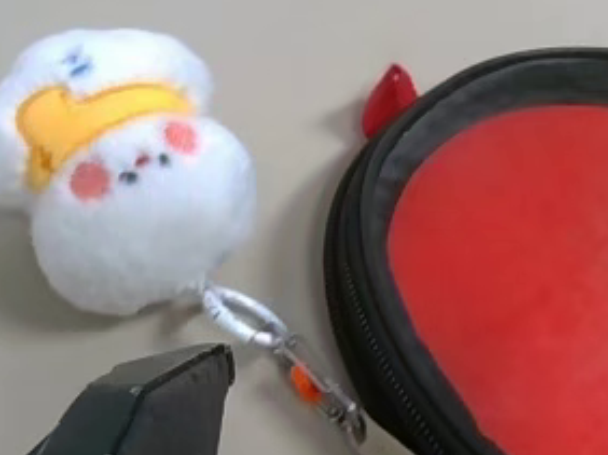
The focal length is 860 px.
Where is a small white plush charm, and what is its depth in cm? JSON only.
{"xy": [95, 136], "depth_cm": 17.4}
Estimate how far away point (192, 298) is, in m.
0.190
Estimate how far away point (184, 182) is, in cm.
17.6
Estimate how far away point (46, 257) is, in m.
0.173
